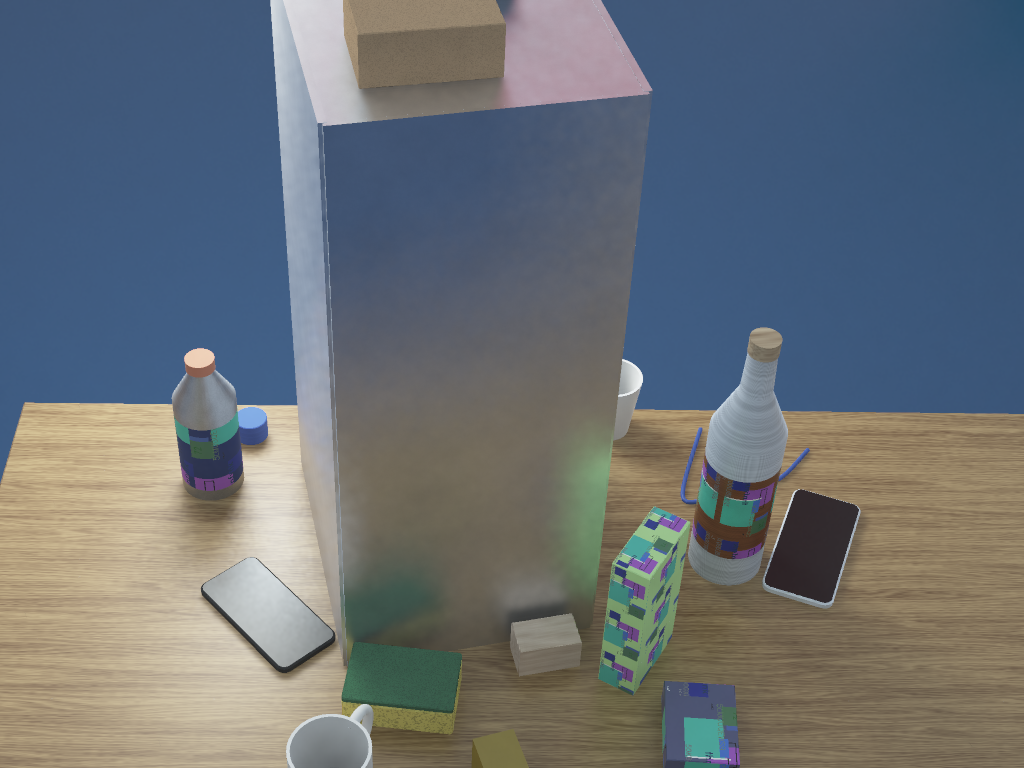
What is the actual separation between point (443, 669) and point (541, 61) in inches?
23.39

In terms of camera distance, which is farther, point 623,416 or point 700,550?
point 623,416

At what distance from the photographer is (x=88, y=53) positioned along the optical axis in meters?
3.646

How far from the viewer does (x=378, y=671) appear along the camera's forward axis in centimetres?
150.3

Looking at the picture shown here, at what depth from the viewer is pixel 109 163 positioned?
3326 millimetres

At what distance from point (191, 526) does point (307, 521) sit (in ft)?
0.396

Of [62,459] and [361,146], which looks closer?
[361,146]

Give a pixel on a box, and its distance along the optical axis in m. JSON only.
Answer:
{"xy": [643, 599], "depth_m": 1.450}

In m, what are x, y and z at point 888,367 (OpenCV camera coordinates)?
(0.689, -0.030, 2.940)

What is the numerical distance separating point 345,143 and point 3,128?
8.110 ft

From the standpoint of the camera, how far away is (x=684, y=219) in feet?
10.692

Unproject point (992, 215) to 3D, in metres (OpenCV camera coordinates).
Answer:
(0.990, -0.347, 3.313)

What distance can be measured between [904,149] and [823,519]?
1955 mm

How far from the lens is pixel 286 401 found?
2.808 metres

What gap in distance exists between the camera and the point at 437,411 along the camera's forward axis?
1.356 m

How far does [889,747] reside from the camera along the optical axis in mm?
1510

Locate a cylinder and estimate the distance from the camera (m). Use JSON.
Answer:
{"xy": [252, 425], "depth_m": 1.763}

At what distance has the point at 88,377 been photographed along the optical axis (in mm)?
2834

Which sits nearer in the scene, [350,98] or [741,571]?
[350,98]
